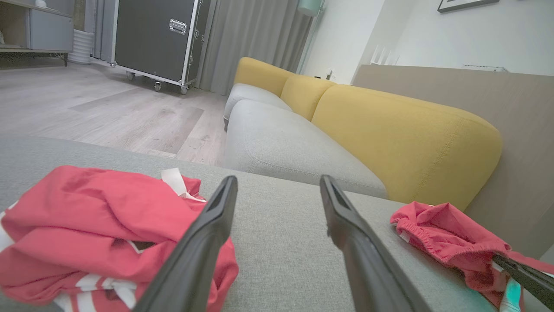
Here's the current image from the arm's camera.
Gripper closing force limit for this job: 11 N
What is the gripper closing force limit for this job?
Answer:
The gripper closing force limit is 11 N.
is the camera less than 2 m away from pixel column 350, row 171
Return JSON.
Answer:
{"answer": true}
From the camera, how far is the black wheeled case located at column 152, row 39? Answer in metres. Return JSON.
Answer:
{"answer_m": 2.02}
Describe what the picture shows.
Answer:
Two dark gripper fingers reach over a grey fabric surface with red cloth items on the left and right, while a yellow and grey sofa and a black wheeled case stand behind.
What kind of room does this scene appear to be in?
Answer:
It appears to be a living room with a pale wood-look floor.
